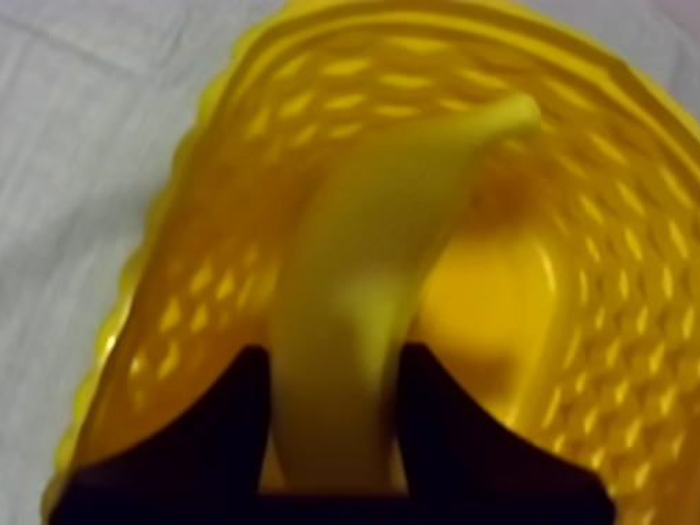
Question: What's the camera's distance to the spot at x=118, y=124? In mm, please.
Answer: ~210 mm.

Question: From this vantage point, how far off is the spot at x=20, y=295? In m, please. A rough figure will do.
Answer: ~0.20 m.

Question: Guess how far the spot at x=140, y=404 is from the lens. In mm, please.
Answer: ~136 mm.

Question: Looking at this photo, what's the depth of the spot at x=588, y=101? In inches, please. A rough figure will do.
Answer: ~6 in.

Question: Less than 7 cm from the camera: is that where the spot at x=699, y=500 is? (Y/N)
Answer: N.

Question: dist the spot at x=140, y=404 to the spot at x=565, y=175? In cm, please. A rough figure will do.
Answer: ~17 cm.

